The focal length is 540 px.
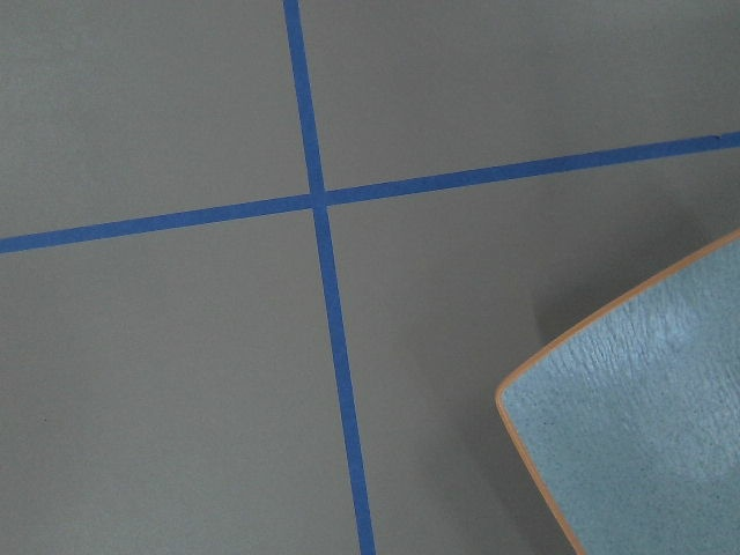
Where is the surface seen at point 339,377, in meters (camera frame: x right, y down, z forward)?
(-0.021, 0.066, 0.361)

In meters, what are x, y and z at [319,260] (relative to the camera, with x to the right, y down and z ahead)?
(-0.034, -0.013, 0.361)

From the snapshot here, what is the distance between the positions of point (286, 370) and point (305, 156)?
145 millimetres

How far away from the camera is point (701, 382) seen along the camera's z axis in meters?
0.304

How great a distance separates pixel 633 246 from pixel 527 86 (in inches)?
5.01

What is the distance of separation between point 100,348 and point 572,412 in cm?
30.6

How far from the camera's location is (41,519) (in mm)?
366

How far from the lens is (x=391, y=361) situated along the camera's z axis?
1.180 ft

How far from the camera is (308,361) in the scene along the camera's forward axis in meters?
0.361

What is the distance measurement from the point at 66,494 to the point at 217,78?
11.89 inches

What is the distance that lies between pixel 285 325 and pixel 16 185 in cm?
20.8

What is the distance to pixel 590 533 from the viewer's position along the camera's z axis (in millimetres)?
301

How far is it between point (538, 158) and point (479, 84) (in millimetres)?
63

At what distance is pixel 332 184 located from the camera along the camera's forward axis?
0.360m

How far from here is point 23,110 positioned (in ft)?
1.200

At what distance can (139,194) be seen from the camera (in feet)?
1.193

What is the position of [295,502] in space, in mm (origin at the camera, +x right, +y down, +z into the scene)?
(-50, 150, 362)

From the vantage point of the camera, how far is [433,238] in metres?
0.358
